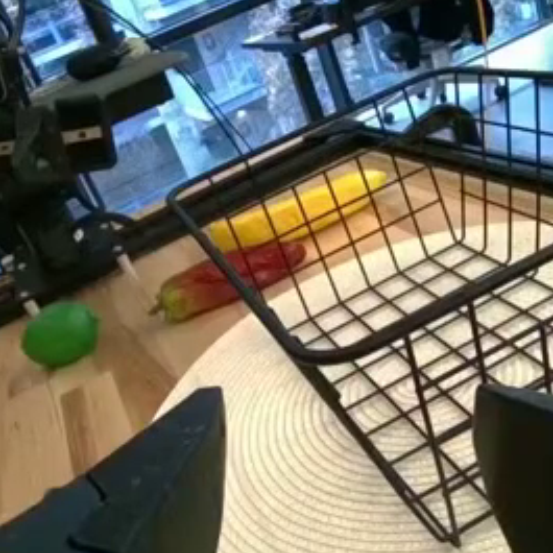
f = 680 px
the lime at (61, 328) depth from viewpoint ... 57 centimetres
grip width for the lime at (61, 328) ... 6 centimetres
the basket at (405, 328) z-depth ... 21 centimetres
